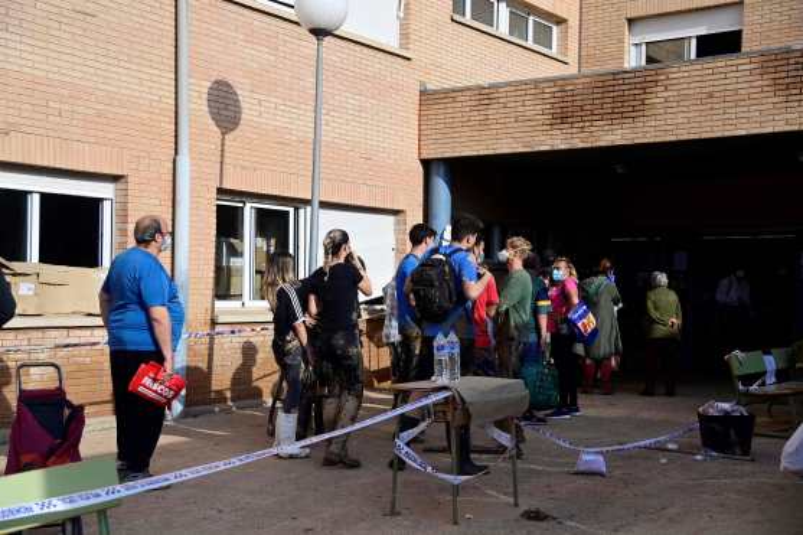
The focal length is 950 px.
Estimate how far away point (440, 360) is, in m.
6.44
